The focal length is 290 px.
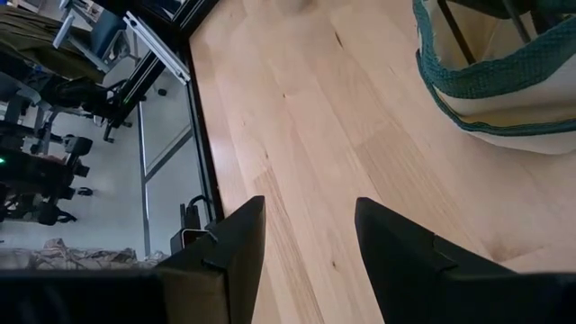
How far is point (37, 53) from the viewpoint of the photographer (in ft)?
6.635

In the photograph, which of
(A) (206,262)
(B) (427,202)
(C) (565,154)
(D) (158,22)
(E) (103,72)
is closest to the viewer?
(A) (206,262)

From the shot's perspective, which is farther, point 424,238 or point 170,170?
point 170,170

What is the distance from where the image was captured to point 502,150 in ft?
0.647

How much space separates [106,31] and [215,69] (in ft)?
7.159

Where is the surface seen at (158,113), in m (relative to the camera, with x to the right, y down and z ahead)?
(-1.101, -0.406, 2.515)

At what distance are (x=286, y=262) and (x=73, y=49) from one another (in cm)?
260.1

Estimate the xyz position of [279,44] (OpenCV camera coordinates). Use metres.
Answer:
(-0.009, -0.152, 0.381)

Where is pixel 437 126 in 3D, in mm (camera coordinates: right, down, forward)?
(119, -27, 228)

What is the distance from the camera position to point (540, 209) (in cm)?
17.8

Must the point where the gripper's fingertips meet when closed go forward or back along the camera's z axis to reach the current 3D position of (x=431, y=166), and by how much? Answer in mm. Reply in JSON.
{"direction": "forward", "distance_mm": 115}

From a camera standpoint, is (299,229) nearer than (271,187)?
Yes

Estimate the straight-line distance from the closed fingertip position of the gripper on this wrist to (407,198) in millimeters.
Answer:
148

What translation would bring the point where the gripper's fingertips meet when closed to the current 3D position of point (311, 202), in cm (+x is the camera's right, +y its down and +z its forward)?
(1.4, 2.2, 17.8)

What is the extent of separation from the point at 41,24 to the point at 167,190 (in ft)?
5.023

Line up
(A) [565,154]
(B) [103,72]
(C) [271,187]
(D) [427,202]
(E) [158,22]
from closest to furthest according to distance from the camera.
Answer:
(A) [565,154] → (D) [427,202] → (C) [271,187] → (E) [158,22] → (B) [103,72]

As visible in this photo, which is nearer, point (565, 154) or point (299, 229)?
point (565, 154)

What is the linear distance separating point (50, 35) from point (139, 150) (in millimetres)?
1032

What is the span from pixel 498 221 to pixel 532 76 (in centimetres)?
13.5

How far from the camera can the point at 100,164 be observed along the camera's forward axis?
10.297 feet

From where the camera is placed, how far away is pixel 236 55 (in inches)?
17.38

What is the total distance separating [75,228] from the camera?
3146 millimetres

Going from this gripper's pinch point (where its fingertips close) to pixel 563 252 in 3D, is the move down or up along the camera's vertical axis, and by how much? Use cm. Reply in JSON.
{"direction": "down", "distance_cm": 3.4}

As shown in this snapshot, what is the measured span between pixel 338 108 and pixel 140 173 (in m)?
2.517

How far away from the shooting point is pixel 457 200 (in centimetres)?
20.7

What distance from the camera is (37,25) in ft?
6.878

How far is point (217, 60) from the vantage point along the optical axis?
47.4 centimetres
